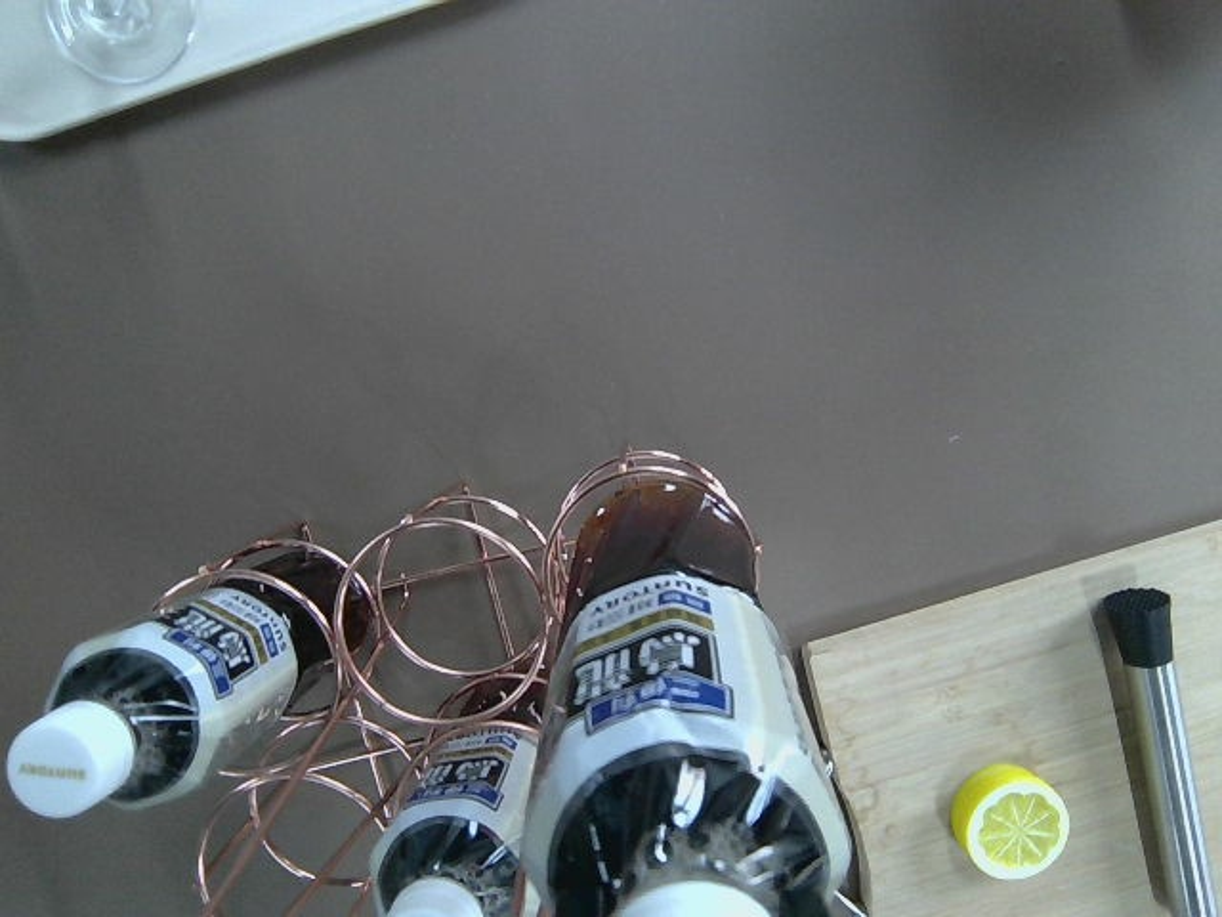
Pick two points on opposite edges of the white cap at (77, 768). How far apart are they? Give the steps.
Physical span: about 3.0 cm
Edge pixels: (44, 715), (98, 801)
Span in pixels = sqrt((98 - 44)^2 + (801 - 715)^2) = 102 px
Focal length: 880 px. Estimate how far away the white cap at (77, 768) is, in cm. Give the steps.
Depth = focal length * physical span / span in pixels = 880 * 3.0 / 102 = 25.9 cm
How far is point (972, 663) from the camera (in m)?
0.49
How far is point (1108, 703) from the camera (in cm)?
49.8
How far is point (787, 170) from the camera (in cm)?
46.1
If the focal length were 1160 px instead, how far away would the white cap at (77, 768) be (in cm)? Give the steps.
Depth = focal length * physical span / span in pixels = 1160 * 3.0 / 102 = 34.1 cm
